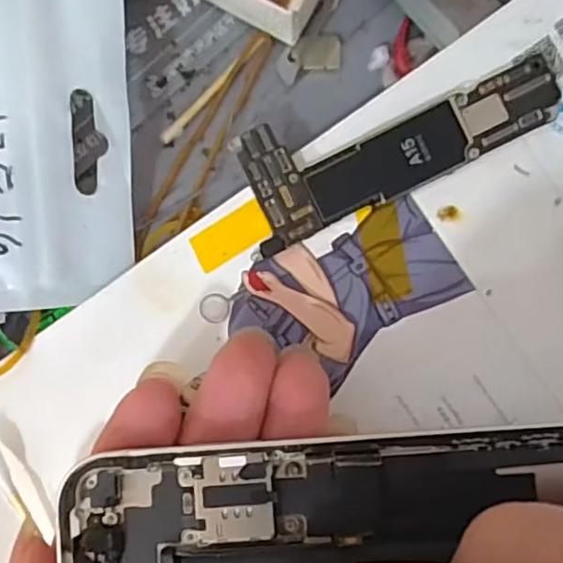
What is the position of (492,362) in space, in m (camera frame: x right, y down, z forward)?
(0.052, 0.021, 0.157)

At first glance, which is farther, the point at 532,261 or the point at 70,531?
the point at 532,261

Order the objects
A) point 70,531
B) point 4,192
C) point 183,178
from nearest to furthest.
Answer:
point 70,531
point 4,192
point 183,178

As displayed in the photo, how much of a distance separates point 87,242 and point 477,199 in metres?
0.099

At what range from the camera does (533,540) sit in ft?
0.267

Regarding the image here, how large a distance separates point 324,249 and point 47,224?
6.9 centimetres

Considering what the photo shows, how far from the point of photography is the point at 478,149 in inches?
6.24

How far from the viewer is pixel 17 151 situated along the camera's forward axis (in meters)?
0.145

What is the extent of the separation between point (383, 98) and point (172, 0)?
64mm

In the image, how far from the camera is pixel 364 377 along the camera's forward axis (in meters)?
0.155

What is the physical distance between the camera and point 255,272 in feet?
0.518

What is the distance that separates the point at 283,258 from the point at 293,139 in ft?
0.110

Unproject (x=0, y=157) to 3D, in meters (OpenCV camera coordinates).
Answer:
(-0.067, -0.028, 0.144)

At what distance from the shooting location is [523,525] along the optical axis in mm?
84

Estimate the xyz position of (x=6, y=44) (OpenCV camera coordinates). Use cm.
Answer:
(-6.3, -5.3, 14.3)

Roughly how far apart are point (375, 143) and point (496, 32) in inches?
1.60

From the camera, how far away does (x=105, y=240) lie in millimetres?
157

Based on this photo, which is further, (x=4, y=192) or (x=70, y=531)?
(x=4, y=192)

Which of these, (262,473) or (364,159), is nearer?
(262,473)

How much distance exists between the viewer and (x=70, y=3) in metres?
0.147

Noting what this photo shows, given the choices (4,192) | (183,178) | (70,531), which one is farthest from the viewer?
(183,178)

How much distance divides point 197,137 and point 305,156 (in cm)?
3.1

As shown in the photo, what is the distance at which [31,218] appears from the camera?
14.8 centimetres
